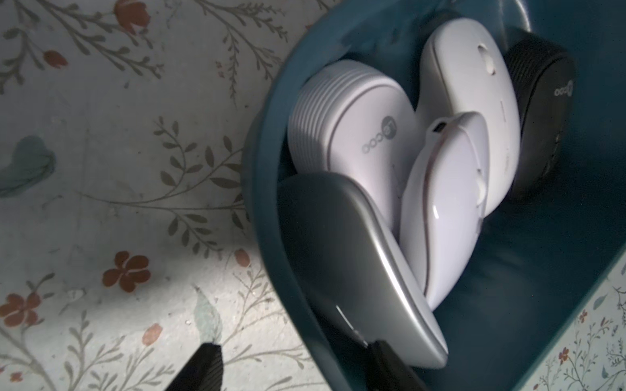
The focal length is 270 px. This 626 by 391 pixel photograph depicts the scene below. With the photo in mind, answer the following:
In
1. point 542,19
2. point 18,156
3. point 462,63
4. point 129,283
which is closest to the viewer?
point 18,156

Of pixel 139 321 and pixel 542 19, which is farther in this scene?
pixel 542 19

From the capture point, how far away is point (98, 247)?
9.9cm

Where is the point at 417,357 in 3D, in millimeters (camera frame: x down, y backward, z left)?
(61, -111, -41)

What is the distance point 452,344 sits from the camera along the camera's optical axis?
147mm

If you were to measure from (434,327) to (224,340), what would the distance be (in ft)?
0.311

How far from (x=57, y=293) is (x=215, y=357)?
6.7cm

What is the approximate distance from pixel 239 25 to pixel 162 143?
0.058 metres

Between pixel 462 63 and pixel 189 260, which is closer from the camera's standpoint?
pixel 189 260

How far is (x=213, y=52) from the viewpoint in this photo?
0.112 meters

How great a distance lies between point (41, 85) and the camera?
0.086m

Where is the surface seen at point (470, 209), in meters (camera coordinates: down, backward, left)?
(0.005, -0.111, -0.060)

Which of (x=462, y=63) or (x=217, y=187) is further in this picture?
(x=462, y=63)

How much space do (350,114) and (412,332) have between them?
80 millimetres

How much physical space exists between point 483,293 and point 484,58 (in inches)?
4.73

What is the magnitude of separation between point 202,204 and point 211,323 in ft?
0.178

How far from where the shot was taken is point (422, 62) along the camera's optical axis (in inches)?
5.81

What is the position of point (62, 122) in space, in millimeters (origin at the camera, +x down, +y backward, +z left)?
(-25, -90, 90)

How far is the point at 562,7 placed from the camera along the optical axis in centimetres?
17.8

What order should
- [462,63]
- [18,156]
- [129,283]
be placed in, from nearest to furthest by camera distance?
[18,156], [129,283], [462,63]

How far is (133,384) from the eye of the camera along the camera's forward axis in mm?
110

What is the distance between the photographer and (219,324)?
0.126 m

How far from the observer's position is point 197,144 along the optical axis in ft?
0.370
